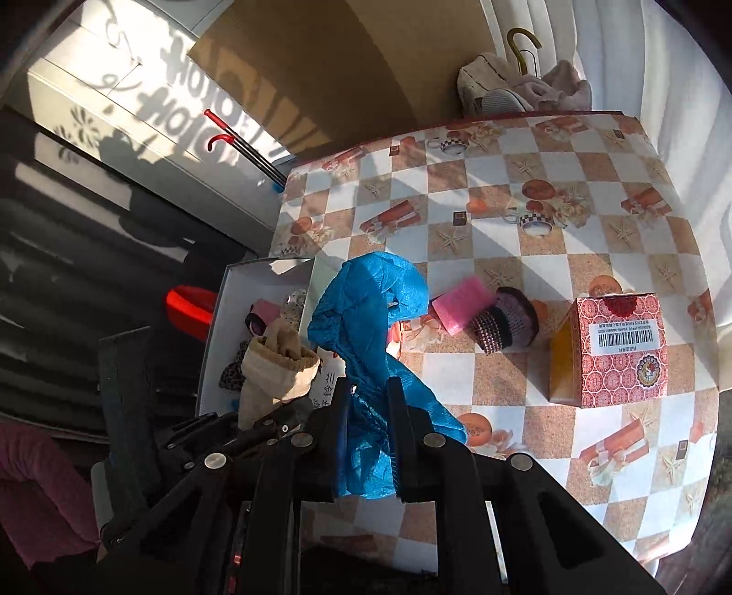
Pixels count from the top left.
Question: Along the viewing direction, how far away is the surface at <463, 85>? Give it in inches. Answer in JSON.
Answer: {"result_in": 18.7}

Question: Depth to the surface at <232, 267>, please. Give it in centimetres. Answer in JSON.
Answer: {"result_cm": 43.6}

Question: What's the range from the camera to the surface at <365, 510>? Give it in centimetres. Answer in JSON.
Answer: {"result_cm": 31.4}

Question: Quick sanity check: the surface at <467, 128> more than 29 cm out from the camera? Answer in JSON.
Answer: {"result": true}

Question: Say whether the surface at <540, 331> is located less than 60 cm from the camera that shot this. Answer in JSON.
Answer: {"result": true}

